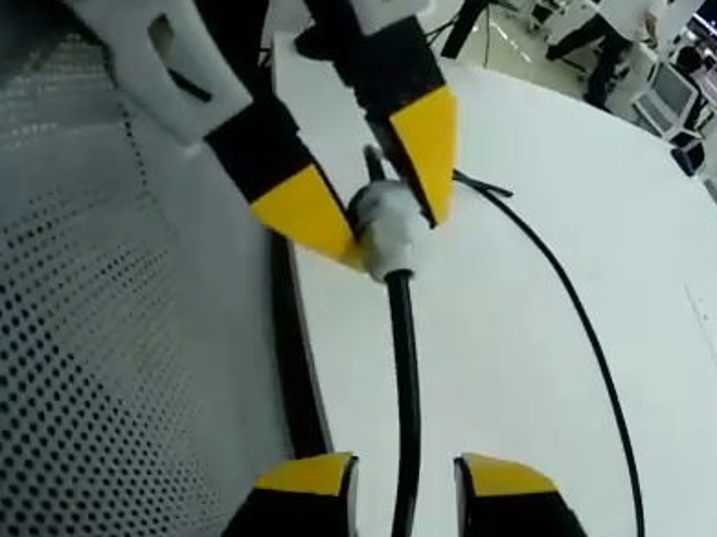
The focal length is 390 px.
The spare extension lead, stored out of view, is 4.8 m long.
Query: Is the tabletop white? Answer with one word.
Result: Yes
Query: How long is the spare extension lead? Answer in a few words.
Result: 4.8 m long
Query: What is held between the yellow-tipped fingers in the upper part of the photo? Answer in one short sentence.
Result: They are holding a pale grey fitting with a black cable running through it.
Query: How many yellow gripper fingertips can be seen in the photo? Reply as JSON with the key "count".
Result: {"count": 4}
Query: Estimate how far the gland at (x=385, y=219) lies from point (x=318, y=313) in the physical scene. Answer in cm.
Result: Close to 16.6 cm.
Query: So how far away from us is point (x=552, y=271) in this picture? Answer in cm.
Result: Roughly 36.4 cm from the viewpoint.
